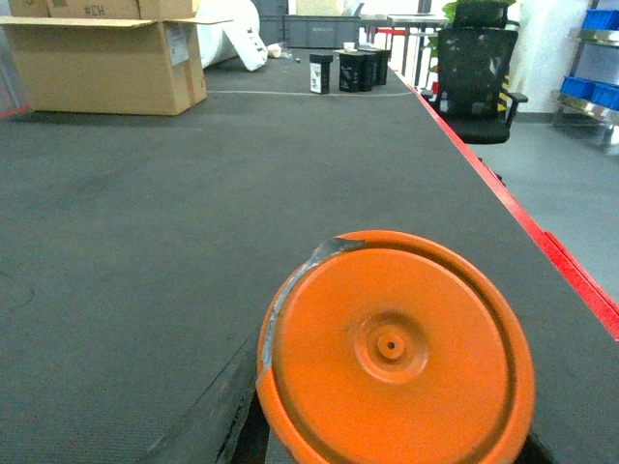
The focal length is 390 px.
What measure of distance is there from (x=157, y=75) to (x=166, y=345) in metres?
0.944

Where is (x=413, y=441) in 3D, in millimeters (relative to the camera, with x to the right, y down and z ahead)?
(16, 32, 62)

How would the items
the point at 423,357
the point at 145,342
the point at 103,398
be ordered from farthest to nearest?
the point at 145,342, the point at 103,398, the point at 423,357

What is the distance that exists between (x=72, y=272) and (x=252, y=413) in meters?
0.515

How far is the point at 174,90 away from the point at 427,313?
1214 mm

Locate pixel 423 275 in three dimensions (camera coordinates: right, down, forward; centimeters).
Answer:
(1.9, 0.6, 6.8)

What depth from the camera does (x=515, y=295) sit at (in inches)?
18.19

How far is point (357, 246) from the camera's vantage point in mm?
71

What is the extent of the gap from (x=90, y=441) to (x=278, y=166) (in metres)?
0.606

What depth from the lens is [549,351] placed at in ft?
1.272

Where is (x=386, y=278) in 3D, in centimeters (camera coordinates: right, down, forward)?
(1.2, 0.7, 6.8)

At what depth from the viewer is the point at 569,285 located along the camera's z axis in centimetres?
47.8

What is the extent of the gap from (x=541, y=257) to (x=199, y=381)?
0.465m

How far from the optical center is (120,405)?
1.080 feet

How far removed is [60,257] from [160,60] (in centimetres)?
75.4

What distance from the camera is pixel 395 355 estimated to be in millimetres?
66

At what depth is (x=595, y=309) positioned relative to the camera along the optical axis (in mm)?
444

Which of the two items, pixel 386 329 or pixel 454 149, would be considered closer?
pixel 386 329

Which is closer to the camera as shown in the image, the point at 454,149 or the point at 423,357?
the point at 423,357

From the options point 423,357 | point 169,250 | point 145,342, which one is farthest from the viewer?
point 169,250

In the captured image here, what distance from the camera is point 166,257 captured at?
518 millimetres

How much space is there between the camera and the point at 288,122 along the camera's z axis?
3.606 ft
